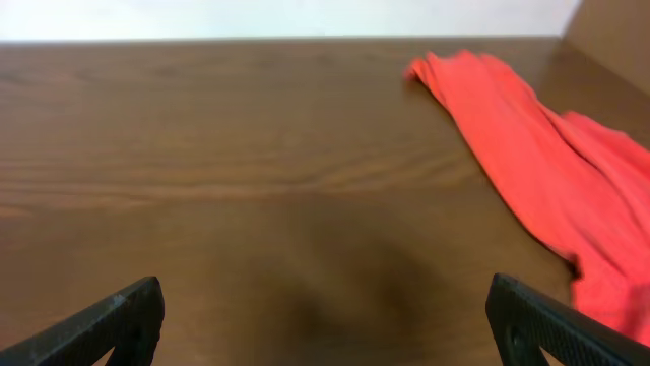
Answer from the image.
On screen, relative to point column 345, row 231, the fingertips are lower.
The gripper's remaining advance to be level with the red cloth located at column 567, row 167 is 253 millimeters.
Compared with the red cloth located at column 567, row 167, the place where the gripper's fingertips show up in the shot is lower.
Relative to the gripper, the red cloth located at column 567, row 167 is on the right.
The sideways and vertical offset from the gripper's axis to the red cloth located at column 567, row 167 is 260 millimeters to the right and 59 millimeters down.
